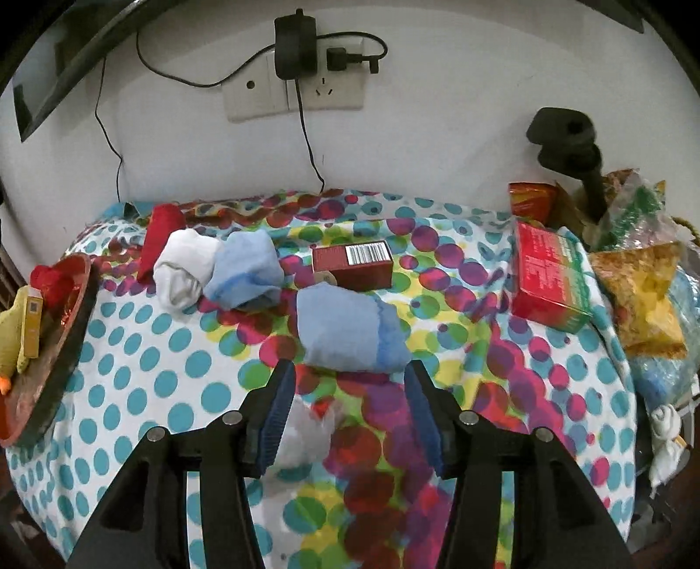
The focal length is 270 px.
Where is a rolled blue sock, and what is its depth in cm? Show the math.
Position in the image: (350, 331)
Edges: (297, 325), (402, 330)
Size in pixels = √((402 − 297)² + (330 − 325)²) = 105 px
True size ≈ 6.3 cm
Distance = focal length × true size ÷ size in pixels = 270 × 6.3 ÷ 105 = 16.2 cm
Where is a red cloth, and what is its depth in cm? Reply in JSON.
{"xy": [159, 240], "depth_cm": 22.7}
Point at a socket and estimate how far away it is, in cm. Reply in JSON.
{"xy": [294, 91], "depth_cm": 22.9}
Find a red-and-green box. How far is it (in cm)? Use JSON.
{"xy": [550, 285], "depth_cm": 17.6}
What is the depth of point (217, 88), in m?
0.226
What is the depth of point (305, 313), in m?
0.163
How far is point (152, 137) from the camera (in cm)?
27.3
